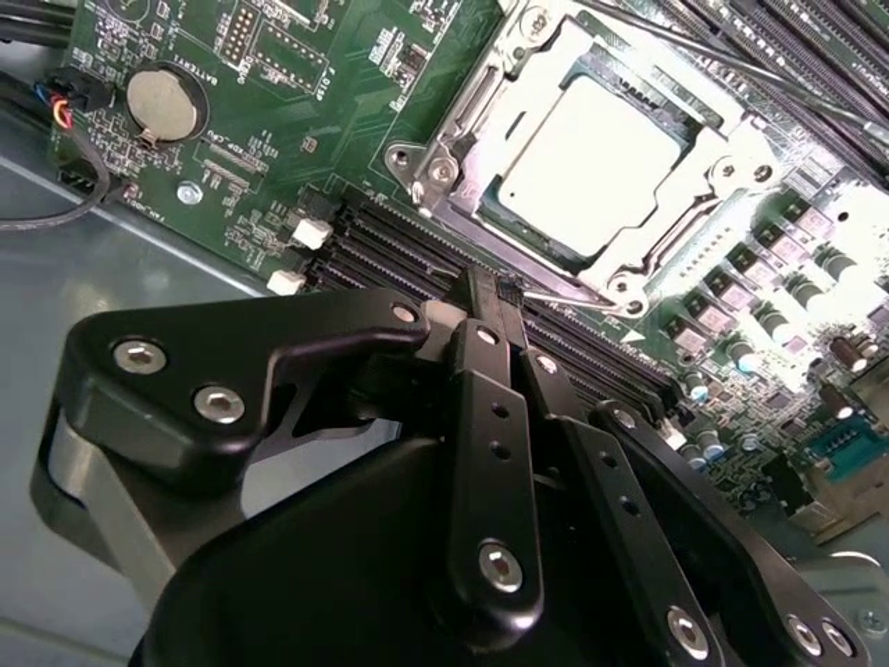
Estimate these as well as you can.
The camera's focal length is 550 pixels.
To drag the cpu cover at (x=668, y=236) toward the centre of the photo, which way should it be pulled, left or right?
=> left
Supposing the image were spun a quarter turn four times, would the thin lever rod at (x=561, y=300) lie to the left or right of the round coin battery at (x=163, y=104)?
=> right
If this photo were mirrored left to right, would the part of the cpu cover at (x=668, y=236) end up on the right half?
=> no
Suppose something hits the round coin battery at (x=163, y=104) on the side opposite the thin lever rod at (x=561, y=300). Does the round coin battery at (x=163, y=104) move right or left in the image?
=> right
